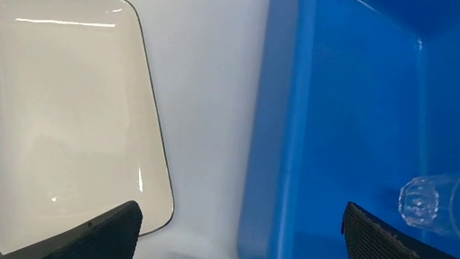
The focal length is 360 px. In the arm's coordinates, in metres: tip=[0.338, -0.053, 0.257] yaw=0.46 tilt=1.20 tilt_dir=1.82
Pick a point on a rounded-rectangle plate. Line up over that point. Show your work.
Rounded-rectangle plate: at (56, 111)
Spot straight below the gripper: (136, 239)
Error right in the picture: about -0.088 m
Error up in the picture: about 0.120 m
Picture right, in the arm's axes = (cos(yaw), sin(yaw)) = (cos(0.46), sin(0.46)) = (0.896, 0.444)
Picture up, in the arm's axes = (-sin(yaw), cos(yaw)) = (-0.444, 0.896)
Move = error right * picture right + error up * picture up = -0.088 * (0.896, 0.444) + 0.120 * (-0.444, 0.896) = (-0.132, 0.068) m
Goal = tip + move = (0.338, -0.053) + (-0.132, 0.068) = (0.206, 0.015) m
Length of the move = sqrt((-0.132)^2 + 0.068^2) = 0.148 m
Lined up before the move (within 0.02 m)? 0.148 >= 0.02, so no
